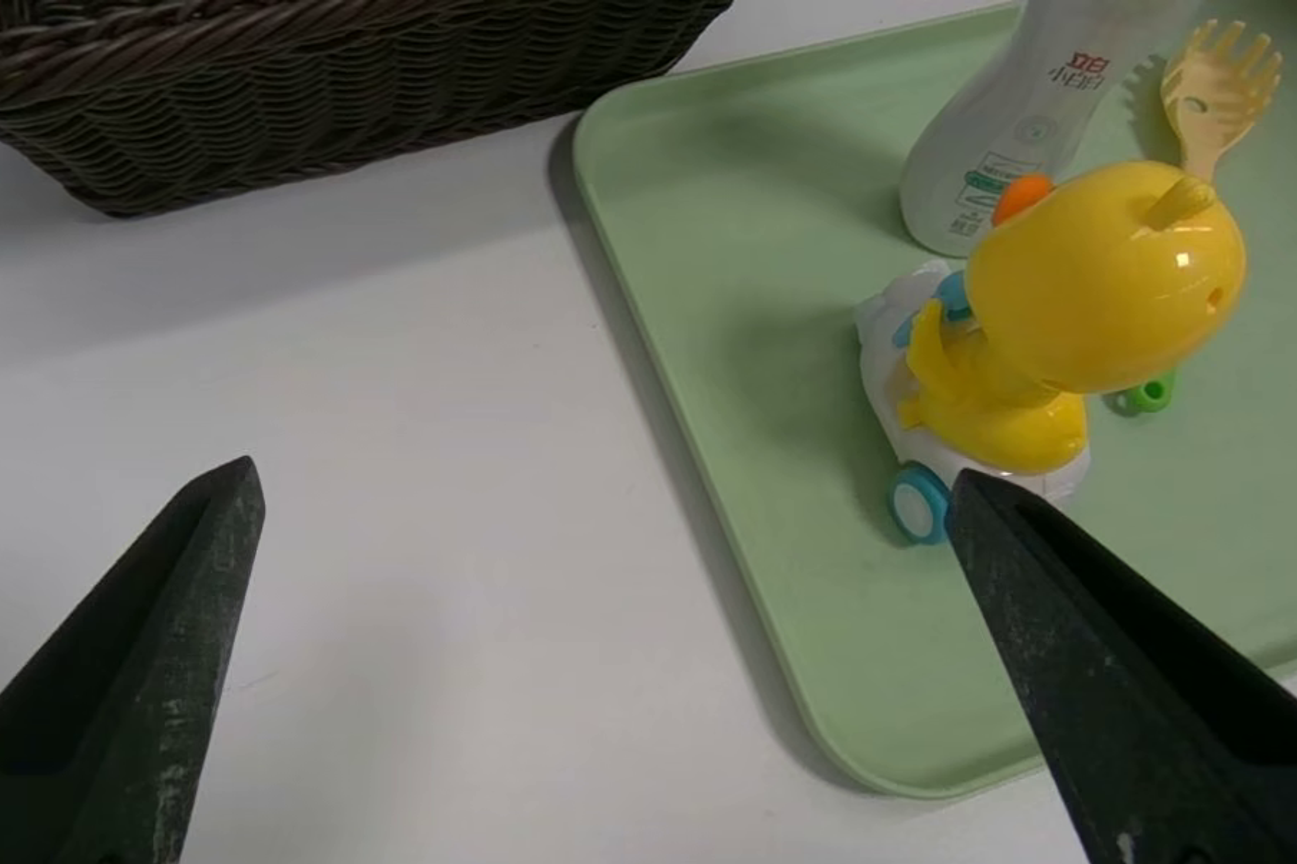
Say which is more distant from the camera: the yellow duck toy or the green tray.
The green tray
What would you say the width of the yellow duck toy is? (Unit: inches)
1.9in
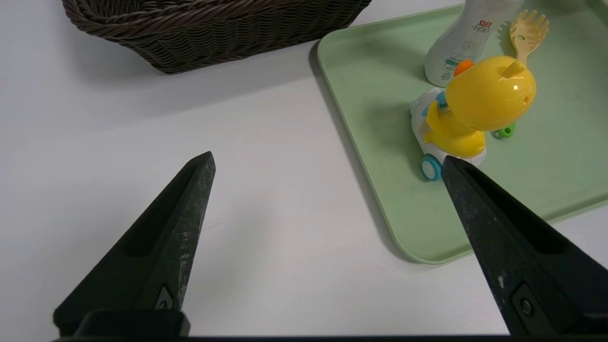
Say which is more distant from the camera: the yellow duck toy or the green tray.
The green tray
